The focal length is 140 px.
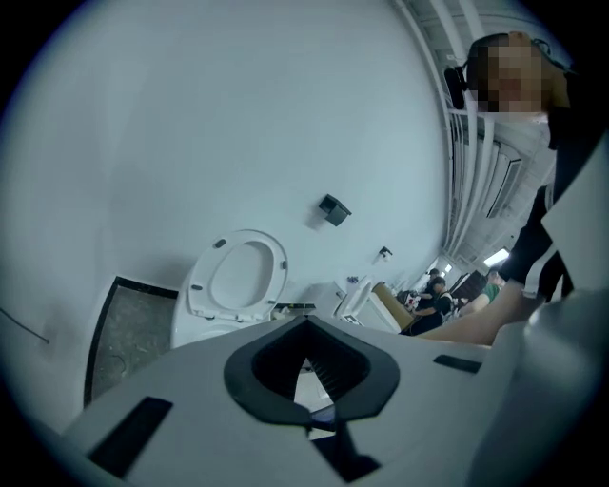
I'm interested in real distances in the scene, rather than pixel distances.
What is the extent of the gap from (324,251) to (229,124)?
1042 millimetres

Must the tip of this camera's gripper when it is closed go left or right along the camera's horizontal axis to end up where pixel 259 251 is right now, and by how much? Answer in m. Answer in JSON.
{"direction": "left", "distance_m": 0.187}

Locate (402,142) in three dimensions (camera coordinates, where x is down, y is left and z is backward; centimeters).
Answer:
(-81.2, -79.3, -88.9)

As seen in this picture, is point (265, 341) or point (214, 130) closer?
point (265, 341)

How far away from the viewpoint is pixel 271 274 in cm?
58.7

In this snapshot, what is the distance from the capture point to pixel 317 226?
100.3 cm

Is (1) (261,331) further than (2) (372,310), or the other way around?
(2) (372,310)

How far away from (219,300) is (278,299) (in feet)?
0.858

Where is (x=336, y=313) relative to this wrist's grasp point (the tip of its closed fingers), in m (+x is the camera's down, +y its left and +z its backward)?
(0.557, -0.268, -1.026)

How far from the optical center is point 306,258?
3.731 feet

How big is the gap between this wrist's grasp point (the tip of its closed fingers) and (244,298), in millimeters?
584

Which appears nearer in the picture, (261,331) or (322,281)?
(261,331)

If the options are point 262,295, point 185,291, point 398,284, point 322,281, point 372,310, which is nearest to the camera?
point 185,291

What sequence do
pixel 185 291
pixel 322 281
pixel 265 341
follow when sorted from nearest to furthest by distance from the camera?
pixel 265 341
pixel 185 291
pixel 322 281

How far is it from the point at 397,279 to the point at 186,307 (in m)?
3.195

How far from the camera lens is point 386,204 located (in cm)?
119.9

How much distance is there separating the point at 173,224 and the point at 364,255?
163.6 centimetres

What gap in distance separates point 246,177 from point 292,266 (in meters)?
0.733

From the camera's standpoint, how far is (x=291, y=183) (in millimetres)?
755

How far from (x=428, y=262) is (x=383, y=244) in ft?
11.030

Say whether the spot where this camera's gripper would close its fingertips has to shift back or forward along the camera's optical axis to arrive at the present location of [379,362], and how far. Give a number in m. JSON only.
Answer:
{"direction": "back", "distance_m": 0.061}

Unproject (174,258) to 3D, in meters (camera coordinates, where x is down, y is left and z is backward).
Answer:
(0.094, 0.755, -0.669)

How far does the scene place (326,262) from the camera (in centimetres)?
127.7

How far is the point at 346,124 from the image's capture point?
675mm

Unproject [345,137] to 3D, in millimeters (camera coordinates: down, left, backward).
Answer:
(-621, -247, -721)

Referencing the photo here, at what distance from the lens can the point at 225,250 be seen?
468mm

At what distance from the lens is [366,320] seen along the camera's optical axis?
5.512 feet
